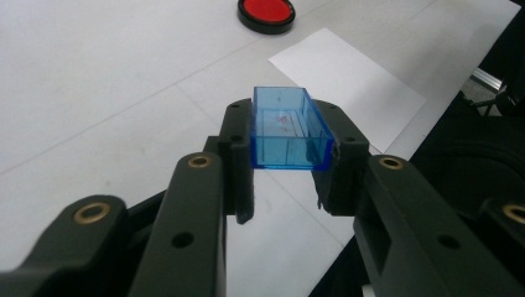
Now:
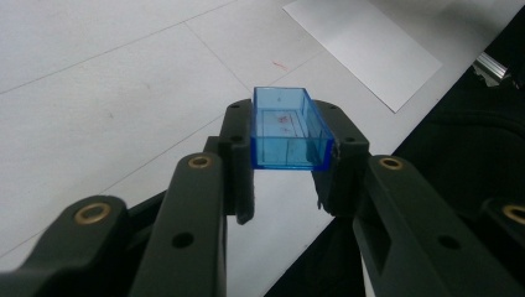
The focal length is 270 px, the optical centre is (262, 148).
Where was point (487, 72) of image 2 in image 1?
[483, 84]
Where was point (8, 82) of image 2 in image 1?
[13, 159]
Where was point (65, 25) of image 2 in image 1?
[66, 98]
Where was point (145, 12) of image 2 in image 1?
[139, 79]
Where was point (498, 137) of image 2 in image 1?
[488, 170]
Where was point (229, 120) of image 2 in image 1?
on the gripper
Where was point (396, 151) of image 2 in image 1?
hidden
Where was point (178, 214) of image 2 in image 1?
on the gripper
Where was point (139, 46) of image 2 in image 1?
[134, 112]
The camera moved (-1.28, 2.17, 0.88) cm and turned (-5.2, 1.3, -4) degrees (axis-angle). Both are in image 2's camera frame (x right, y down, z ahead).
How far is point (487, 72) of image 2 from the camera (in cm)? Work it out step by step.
Same point in image 1: (483, 84)
Lens distortion: small
With the camera's turn undone = (483, 84) rotated by (5.2, -1.3, 4) degrees = (483, 75)
Shift in x = 483 - 487 = -4 px, too small to triangulate
Depth by eye ~ 131.7 cm
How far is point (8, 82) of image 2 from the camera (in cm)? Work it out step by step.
Same point in image 1: (13, 159)
Lens distortion: small
With the camera's turn undone = (13, 159) rotated by (5.2, -1.3, 4) degrees = (1, 116)
Shift in y = 116 - 82 = 34 px
Pixels from centre = 116 - 148 = -32 px
Depth = (focal length * move down - pixels from centre * move ahead) / shift = (270 * 2.17 - (-32) * 0.88) / 34 = (585.9 - (-28.16)) / 34 = 614.06 / 34 = 18.1 cm
